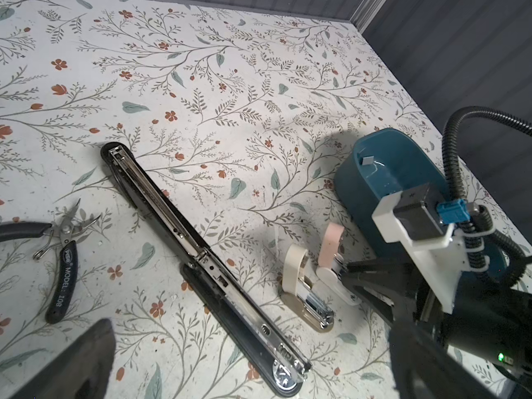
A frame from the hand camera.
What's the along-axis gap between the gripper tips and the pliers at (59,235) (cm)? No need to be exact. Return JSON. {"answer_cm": 14}
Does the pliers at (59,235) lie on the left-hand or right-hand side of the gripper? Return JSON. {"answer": "left"}
